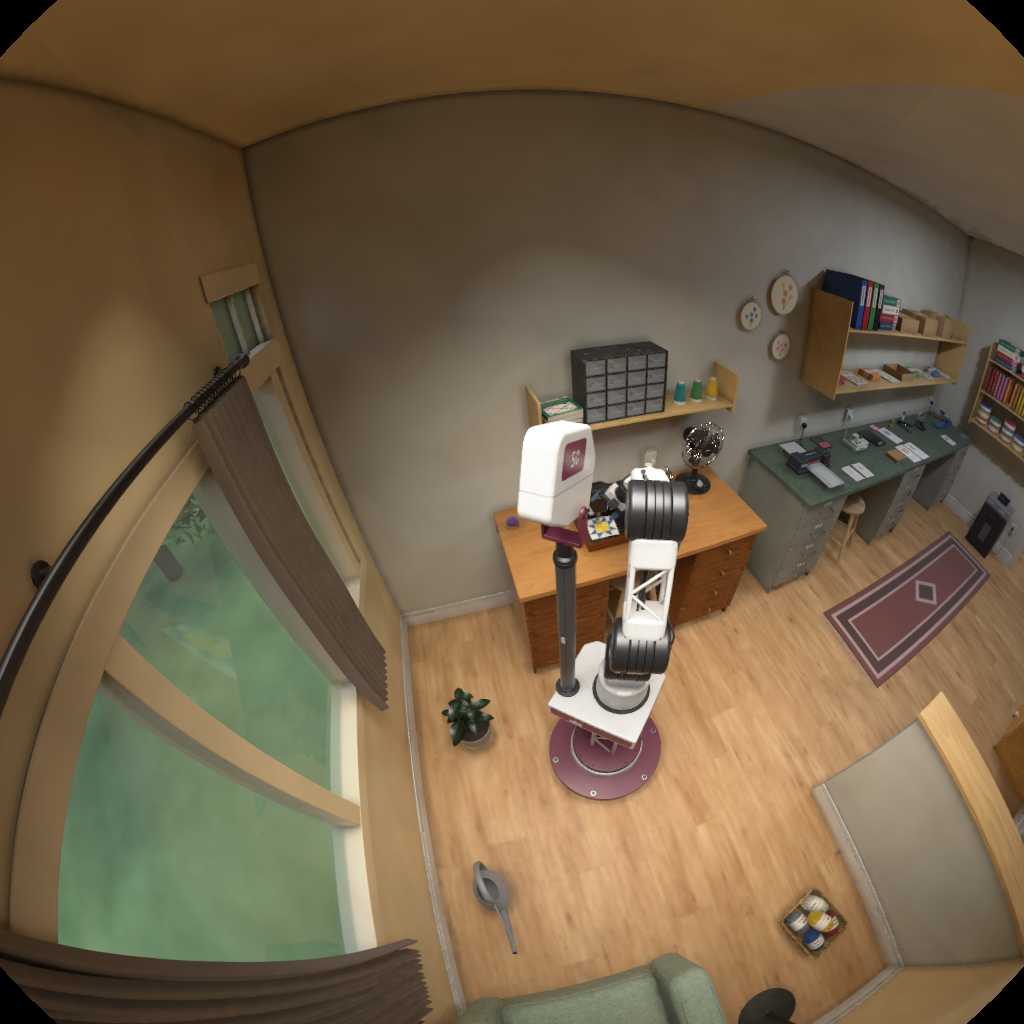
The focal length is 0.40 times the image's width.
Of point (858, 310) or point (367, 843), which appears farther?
point (858, 310)

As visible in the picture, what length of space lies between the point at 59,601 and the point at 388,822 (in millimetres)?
1366

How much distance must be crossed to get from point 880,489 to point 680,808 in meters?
2.689

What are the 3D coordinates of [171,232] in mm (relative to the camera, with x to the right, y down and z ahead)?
(-814, -669, 581)

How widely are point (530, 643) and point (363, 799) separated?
3.635ft

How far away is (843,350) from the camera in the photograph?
1613mm

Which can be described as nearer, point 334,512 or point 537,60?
point 537,60

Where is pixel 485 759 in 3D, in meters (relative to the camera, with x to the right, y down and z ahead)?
(-0.134, 1.252, 1.829)

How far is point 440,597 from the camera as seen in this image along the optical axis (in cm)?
245.8

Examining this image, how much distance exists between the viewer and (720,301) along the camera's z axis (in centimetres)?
165.8

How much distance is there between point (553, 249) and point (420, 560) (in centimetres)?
169.4

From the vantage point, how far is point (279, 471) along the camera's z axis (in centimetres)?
101.8

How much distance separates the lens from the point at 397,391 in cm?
164.4

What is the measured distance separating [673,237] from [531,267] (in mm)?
672

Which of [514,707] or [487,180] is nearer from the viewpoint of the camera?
[487,180]

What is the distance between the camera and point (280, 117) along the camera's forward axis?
0.740 metres

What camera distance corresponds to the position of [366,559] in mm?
2039

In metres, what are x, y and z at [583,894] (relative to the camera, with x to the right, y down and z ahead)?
(0.313, 1.672, 1.236)

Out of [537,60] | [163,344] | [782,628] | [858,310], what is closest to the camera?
[163,344]

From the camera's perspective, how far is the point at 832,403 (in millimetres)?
2210

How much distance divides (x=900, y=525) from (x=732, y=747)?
2.769m

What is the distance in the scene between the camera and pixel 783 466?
82.90 inches

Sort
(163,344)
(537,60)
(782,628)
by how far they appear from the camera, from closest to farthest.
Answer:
(163,344)
(537,60)
(782,628)
